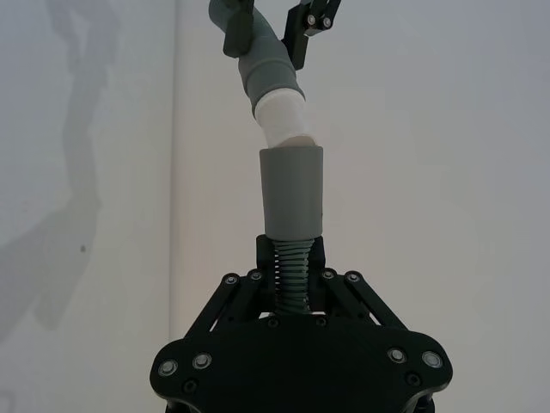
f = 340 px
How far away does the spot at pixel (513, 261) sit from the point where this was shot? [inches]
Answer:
18.6 in.
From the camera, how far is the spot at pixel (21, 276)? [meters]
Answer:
0.206 m.
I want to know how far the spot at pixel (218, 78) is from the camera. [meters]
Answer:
0.501 m.
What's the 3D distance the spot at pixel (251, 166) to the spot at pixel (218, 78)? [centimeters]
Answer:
14.1 cm.
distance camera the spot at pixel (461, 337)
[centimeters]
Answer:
47.0 cm.
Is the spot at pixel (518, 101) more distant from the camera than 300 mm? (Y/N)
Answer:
Y.
